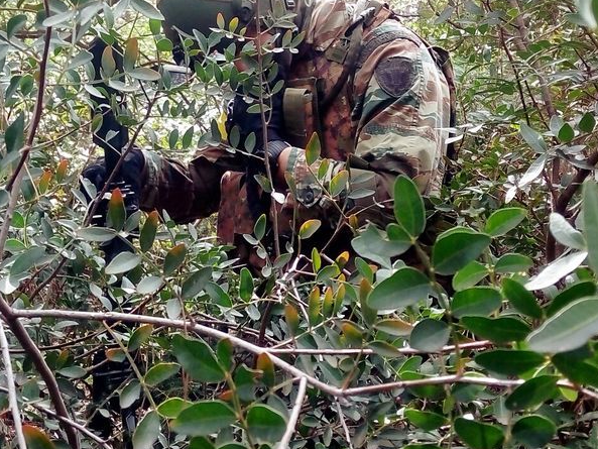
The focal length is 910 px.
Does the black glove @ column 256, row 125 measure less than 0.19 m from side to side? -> Yes
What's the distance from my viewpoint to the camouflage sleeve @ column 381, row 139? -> 1.63 m
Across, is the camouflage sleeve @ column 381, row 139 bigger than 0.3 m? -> No
